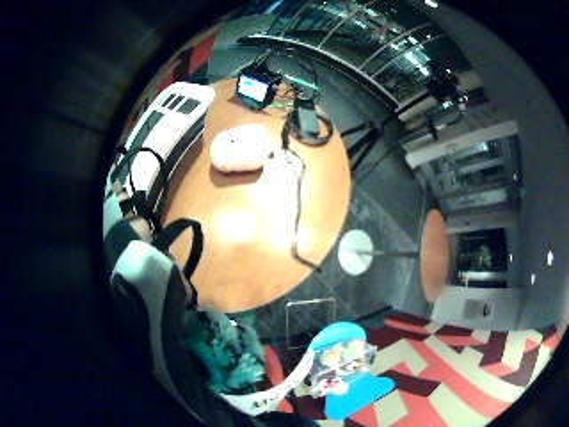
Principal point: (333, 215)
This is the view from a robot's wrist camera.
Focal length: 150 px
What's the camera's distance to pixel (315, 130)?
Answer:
365 mm
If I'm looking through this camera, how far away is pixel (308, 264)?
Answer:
345 mm
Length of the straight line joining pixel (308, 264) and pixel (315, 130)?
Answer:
360 mm
